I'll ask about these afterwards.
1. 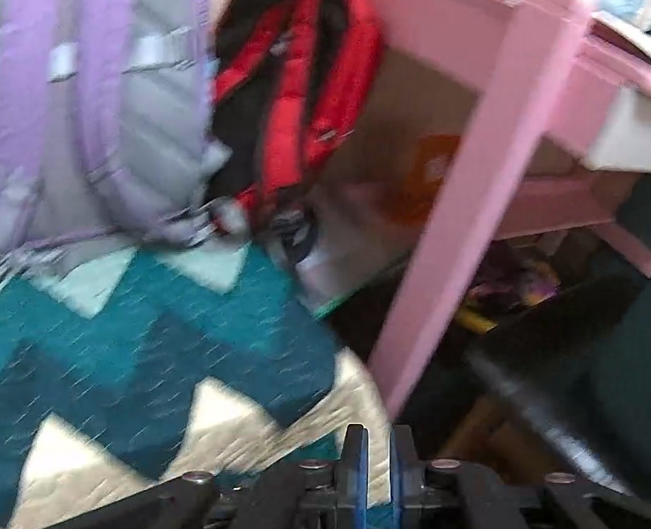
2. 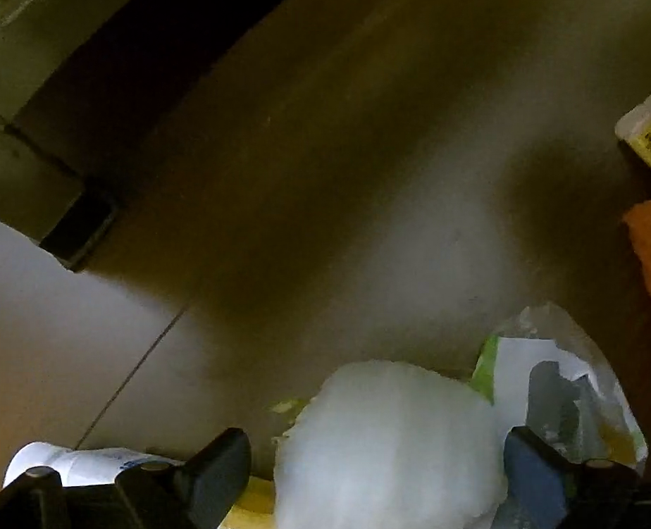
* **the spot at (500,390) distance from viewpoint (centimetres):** 15
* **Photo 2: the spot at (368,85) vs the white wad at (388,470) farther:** spot at (368,85)
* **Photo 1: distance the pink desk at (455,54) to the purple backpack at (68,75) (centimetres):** 38
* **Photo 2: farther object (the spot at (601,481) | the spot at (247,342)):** spot at (247,342)
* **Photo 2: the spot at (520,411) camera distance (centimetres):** 14
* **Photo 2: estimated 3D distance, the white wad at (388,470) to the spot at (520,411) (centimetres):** 5
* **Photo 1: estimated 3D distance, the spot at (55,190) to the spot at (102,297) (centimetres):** 12
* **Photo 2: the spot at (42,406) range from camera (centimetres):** 20
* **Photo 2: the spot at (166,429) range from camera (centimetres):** 19
